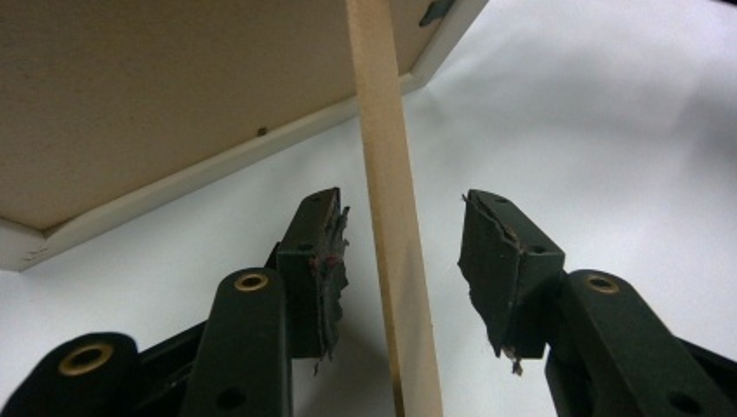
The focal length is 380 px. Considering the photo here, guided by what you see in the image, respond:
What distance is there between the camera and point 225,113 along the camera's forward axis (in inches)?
6.56

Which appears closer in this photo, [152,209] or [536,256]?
[536,256]

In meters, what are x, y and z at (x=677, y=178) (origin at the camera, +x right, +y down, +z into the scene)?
(0.186, -0.019, 0.226)

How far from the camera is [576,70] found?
0.926ft

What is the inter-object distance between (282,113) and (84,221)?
0.345 ft

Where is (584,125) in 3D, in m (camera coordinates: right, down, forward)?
(0.143, -0.055, 0.249)

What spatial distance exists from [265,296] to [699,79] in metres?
0.360

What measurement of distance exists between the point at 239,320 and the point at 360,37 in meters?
0.059

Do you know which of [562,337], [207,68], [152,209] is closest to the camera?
[562,337]

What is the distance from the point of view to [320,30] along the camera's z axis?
0.154 metres

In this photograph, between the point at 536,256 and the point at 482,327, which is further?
the point at 482,327

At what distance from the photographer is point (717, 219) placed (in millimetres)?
210

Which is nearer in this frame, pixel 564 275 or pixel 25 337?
pixel 564 275

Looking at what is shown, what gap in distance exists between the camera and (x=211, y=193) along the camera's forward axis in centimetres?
20.7

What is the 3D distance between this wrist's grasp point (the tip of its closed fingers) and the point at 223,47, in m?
0.091

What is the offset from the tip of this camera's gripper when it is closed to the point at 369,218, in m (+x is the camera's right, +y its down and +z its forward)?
(-0.009, -0.003, 0.088)

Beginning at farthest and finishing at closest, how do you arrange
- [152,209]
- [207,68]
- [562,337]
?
[152,209], [207,68], [562,337]

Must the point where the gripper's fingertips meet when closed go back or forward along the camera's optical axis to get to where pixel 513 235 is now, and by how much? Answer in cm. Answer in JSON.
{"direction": "back", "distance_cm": 3.4}

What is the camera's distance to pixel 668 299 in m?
0.182

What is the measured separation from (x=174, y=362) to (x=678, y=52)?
1.301 ft

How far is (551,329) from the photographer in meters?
0.075

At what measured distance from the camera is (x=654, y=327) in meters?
0.059

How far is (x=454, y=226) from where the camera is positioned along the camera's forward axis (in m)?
0.201

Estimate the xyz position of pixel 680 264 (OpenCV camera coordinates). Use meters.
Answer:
(0.161, 0.029, 0.193)

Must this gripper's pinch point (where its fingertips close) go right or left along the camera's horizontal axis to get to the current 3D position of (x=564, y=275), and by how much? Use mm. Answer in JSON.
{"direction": "right", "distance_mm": 29}

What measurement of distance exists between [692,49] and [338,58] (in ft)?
1.007

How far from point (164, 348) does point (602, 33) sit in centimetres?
37.8
